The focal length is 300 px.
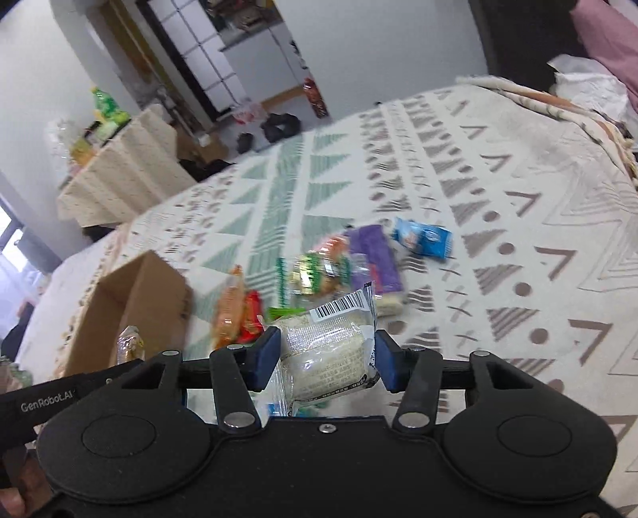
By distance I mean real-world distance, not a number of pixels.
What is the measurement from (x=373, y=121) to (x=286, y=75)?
226.1 centimetres

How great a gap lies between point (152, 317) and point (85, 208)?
0.86 m

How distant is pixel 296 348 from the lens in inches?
5.23

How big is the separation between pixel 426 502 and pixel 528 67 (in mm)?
622

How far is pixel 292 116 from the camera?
177.5 centimetres

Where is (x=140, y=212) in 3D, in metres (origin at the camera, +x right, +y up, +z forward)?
(-0.665, 0.176, 0.903)

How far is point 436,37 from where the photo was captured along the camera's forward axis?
41.80 inches

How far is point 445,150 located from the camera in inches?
14.48

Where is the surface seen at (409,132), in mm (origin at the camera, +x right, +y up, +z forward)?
(132, 208, 433)

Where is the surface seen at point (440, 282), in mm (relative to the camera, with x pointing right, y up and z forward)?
(104, -19, 258)

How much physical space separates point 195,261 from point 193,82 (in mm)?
3195

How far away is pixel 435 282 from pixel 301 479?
244mm

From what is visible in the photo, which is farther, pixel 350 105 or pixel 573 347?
pixel 350 105

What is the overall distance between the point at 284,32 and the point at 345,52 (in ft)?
4.06

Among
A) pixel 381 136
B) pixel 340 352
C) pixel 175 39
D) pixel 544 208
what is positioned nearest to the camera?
pixel 340 352

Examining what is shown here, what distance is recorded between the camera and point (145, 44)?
2109 millimetres

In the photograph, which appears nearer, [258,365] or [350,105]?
[258,365]

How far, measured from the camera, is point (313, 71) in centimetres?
128.6

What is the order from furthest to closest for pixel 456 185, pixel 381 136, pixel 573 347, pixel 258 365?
1. pixel 381 136
2. pixel 456 185
3. pixel 573 347
4. pixel 258 365

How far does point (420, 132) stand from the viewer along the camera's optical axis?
16.56 inches

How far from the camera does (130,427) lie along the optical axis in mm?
45

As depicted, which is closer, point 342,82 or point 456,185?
point 456,185

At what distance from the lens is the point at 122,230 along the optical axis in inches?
30.00
